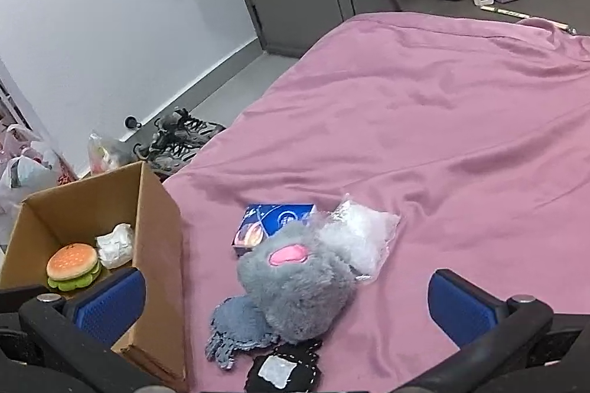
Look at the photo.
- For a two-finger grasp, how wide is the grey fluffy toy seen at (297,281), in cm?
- 6.6 centimeters
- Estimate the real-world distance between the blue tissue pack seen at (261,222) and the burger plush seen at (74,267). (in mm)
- 198 millimeters
